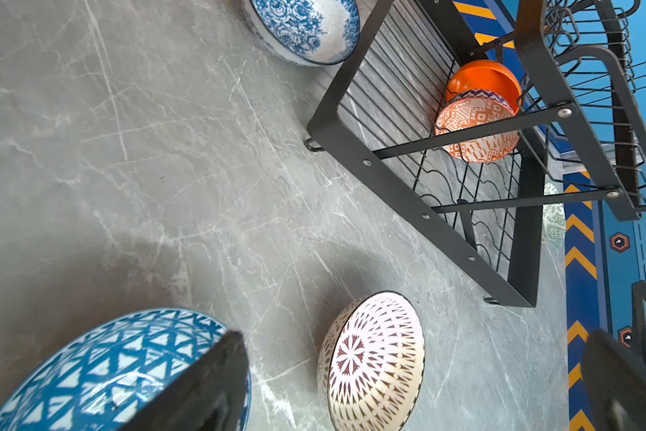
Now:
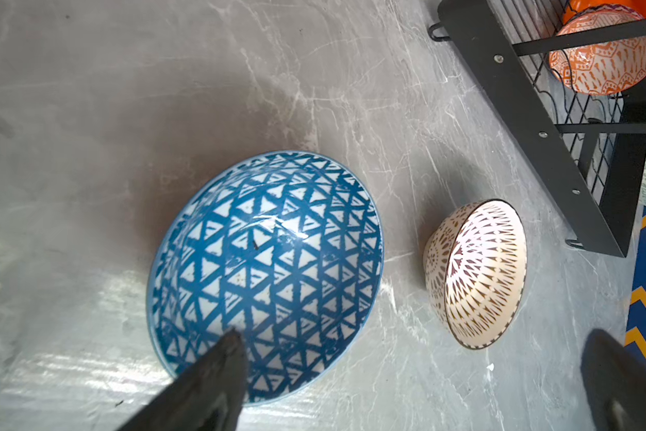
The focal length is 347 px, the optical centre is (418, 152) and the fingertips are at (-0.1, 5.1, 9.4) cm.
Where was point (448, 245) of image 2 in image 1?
[329, 351]
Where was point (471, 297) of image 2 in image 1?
[376, 389]
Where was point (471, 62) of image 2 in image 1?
[347, 166]
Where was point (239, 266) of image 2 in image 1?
out of view
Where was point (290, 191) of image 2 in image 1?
[151, 340]
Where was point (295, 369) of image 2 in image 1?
out of view
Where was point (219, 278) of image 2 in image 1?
out of view
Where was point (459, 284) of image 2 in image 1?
[363, 379]
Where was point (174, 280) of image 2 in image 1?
out of view
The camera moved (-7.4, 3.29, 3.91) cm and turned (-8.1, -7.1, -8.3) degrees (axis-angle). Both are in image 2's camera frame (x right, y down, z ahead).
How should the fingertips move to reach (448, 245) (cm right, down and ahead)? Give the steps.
Same point in image 1: (329, 351)
Lens distortion: small
Without the rotation = (329, 351) rotated by (8.1, 7.1, 8.3) degrees = (356, 276)
Parallax in x = 356 - 448 = -92 px
Pixels from centre = 356 - 418 = -62 px
Depth = (focal length * move right - pixels from centre * move ahead) / parallax = (347 * (-7.4) - (-62) * 3.91) / (-92) = (-2567.8 - (-242.42)) / (-92) = -2325.38 / (-92) = 25.3 cm
Right of the camera ≈ 2.2 cm
Down from the camera ≈ 6.3 cm
Offset = (right, down, depth) - fingertips = (2.2, 6.3, 25.3) - (-0.1, 5.1, 9.4) = (2.3, 1.2, 15.9) cm
Is that point where the fingertips would close? no
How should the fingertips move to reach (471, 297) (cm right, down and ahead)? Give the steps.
Same point in image 1: (376, 389)
Lens distortion: small
Without the rotation = (376, 389) rotated by (8.1, 7.1, 8.3) degrees = (393, 316)
Parallax in x = 393 - 471 = -78 px
Pixels from centre = 393 - 418 = -25 px
Depth = (focal length * move right - pixels from centre * move ahead) / parallax = (347 * (-7.4) - (-25) * 3.91) / (-78) = (-2567.8 - (-97.75)) / (-78) = -2470.05 / (-78) = 31.7 cm
Right of the camera ≈ 4.9 cm
Down from the camera ≈ 12.4 cm
Offset = (right, down, depth) - fingertips = (4.9, 12.4, 31.7) - (-0.1, 5.1, 9.4) = (5.0, 7.3, 22.3) cm
Is that point where the fingertips would close? no
